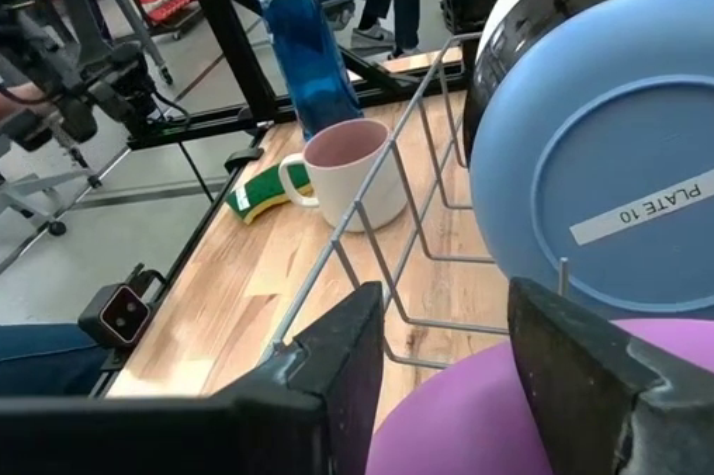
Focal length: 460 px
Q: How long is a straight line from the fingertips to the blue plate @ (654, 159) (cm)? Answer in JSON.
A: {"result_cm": 15.3}
